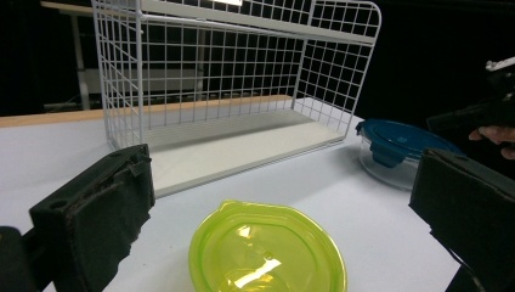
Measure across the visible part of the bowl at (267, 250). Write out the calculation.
True span ≈ 10.3 cm
Edges: (190, 245), (335, 245)
Span in the image = 335 - 190 = 145 px
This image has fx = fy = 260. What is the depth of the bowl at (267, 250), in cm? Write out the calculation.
Distance from the camera = focal length · true span / span in the image = 260 · 10.3 / 145 = 18.5 cm
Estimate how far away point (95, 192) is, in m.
0.063
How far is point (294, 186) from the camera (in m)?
0.360
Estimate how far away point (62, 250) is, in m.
0.056
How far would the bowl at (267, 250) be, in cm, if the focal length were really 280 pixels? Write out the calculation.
Distance from the camera = focal length · true span / span in the image = 280 · 10.3 / 145 = 19.9 cm
